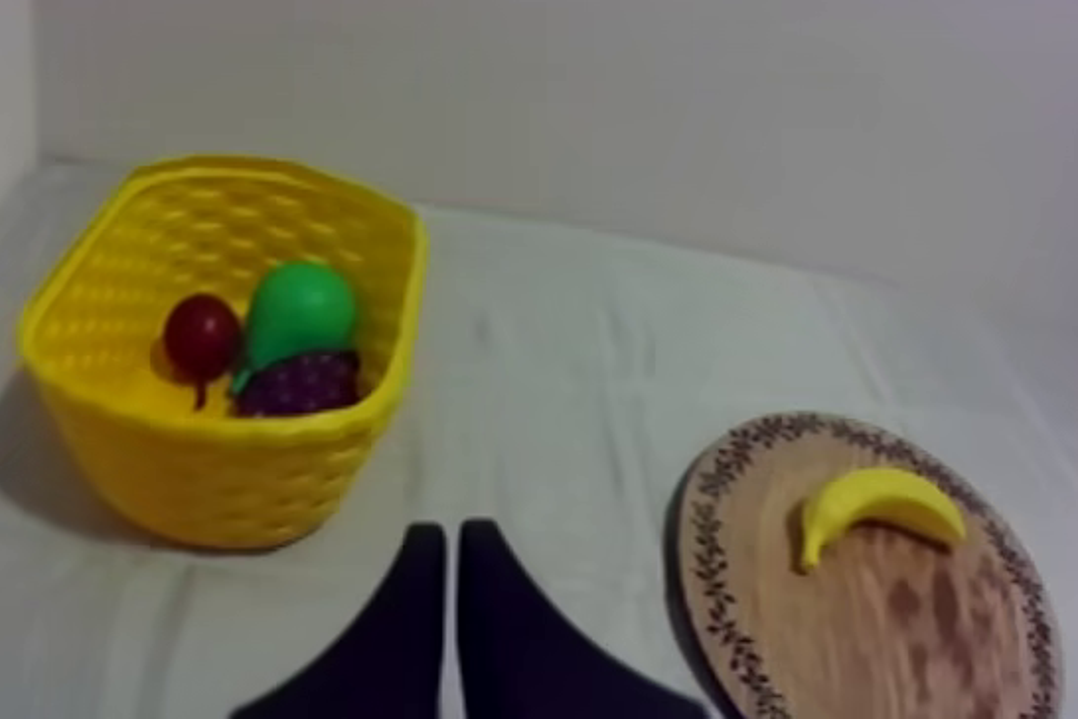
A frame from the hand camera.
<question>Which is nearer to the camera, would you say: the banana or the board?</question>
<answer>the board</answer>
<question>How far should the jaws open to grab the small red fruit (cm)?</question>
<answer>4.8 cm</answer>
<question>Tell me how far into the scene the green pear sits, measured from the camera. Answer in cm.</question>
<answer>43.1 cm</answer>
